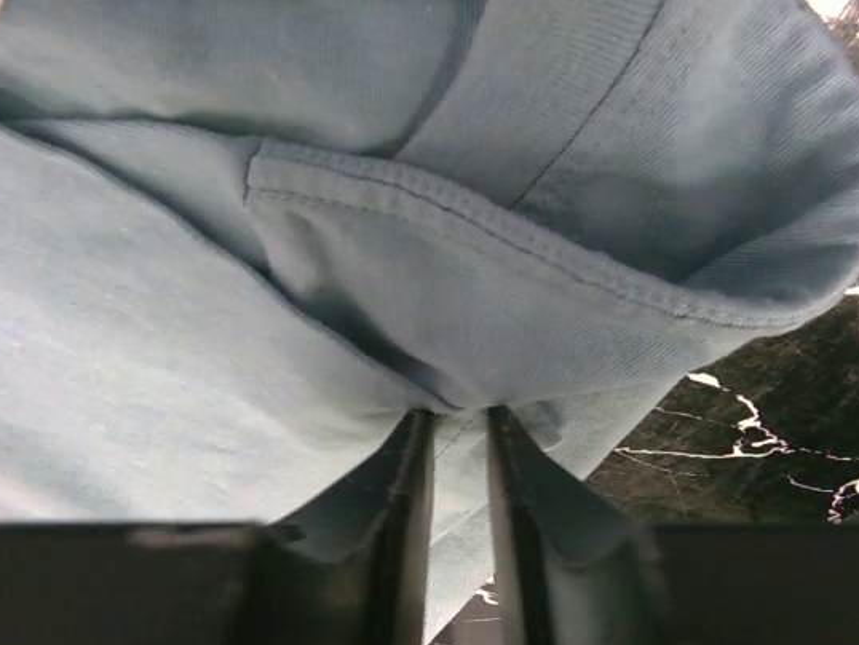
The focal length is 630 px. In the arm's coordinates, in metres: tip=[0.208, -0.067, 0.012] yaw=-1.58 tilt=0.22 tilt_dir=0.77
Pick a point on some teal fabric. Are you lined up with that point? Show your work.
Teal fabric: at (308, 198)
Spot straight below the gripper: (458, 418)
Gap right in the image ≈ -0.025 m
Gap up in the image ≈ 0.060 m
Image right, in the arm's axes = (cos(yaw), sin(yaw)) = (cos(-1.58), sin(-1.58)) = (-0.009, -1.000)
Image up, in the arm's axes = (-sin(yaw), cos(yaw)) = (1.000, -0.009)
Move = gap right * image right + gap up * image up = -0.025 * (-0.009, -1.000) + 0.060 * (1.000, -0.009) = (0.060, 0.024) m
Goal = tip + move = (0.208, -0.067) + (0.060, 0.024) = (0.268, -0.043) m
Distance to move = sqrt(0.060^2 + 0.024^2) = 0.065 m
Lined up (within 0.02 m)? 0.065 >= 0.02, so no
